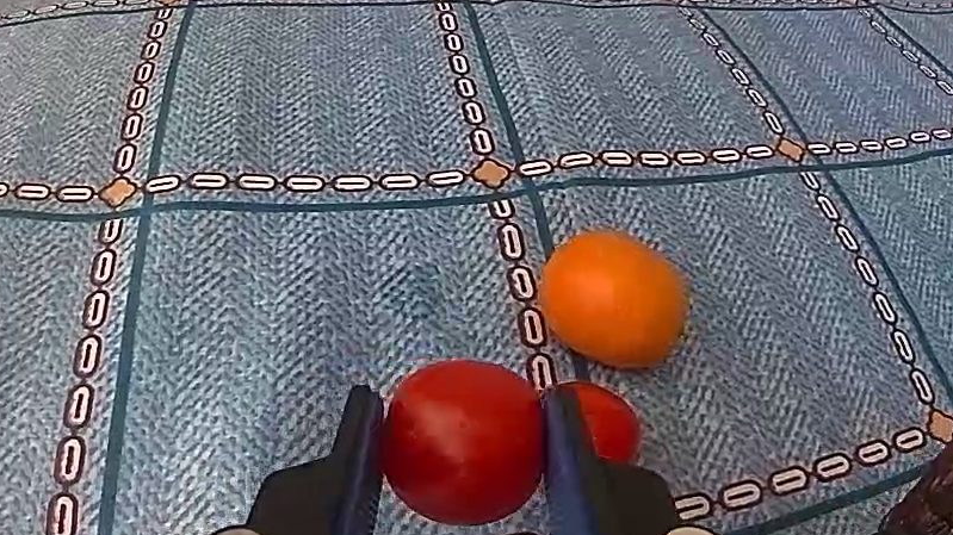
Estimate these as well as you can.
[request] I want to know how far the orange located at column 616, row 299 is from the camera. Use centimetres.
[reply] It's 18.8 cm away.
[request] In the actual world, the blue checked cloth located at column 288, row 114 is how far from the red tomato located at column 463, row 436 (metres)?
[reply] Somewhere around 0.182 m.
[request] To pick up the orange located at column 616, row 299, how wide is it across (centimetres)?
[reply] It measures about 4.3 cm.
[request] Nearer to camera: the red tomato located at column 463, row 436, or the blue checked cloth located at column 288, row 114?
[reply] Should be the red tomato.
